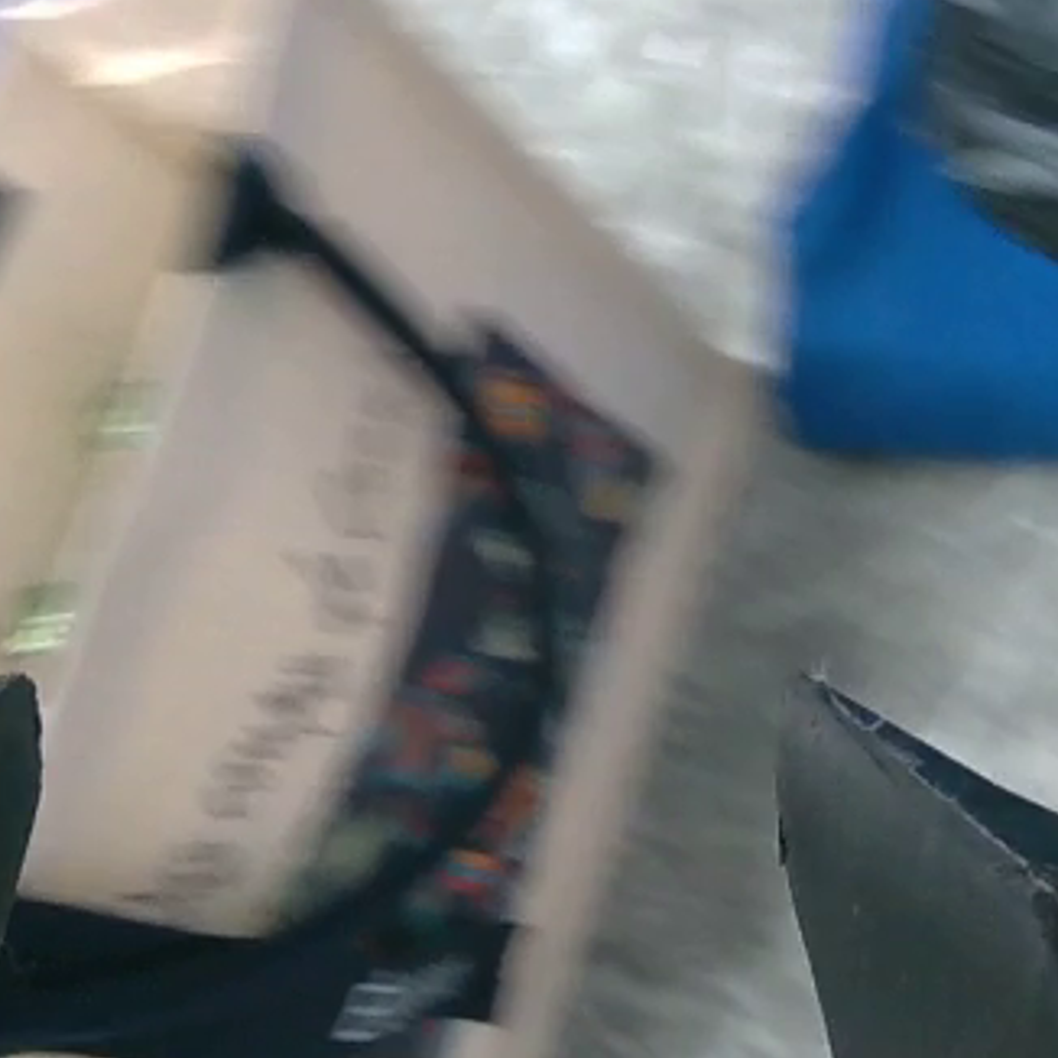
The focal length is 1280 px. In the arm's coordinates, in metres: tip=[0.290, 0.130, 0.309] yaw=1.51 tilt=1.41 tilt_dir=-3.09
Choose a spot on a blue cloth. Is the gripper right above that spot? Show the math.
Blue cloth: pixel (946, 342)
Spot straight below the gripper: (1041, 1018)
Offset right in the picture ~ 0.023 m (measured parallel to the ground, though from here the point appears left of the landing spot)
Offset up in the picture ~ 0.205 m
Picture right, in the arm's axes = (cos(yaw), sin(yaw)) = (cos(1.51), sin(1.51)) = (0.061, 0.998)
Picture up, in the arm's axes = (-sin(yaw), cos(yaw)) = (-0.998, 0.061)
Move = offset right * picture right + offset up * picture up = 0.023 * (0.061, 0.998) + 0.205 * (-0.998, 0.061) = (-0.203, 0.035) m
Target = tip + move = (0.290, 0.130) + (-0.203, 0.035) = (0.087, 0.165) m
Distance to move = sqrt((-0.203)**2 + 0.035**2) = 0.206 m
Lined up (within 0.02 m)? 0.206 >= 0.02, so no
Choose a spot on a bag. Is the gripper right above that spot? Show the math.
Bag: pixel (296, 446)
Spot straight below the gripper: (1041, 1018)
Offset right in the picture ~ -0.094 m
Offset up in the picture ~ 0.112 m
Picture right, in the arm's axes = (cos(yaw), sin(yaw)) = (cos(1.51), sin(1.51)) = (0.061, 0.998)
Picture up, in the arm's axes = (-sin(yaw), cos(yaw)) = (-0.998, 0.061)
Move = offset right * picture right + offset up * picture up = -0.094 * (0.061, 0.998) + 0.112 * (-0.998, 0.061) = (-0.118, -0.087) m
Target = tip + move = (0.290, 0.130) + (-0.118, -0.087) = (0.172, 0.043) m
Distance to move = sqrt((-0.118)**2 + (-0.087)**2) = 0.147 m
Lined up (within 0.02 m)? 0.147 >= 0.02, so no
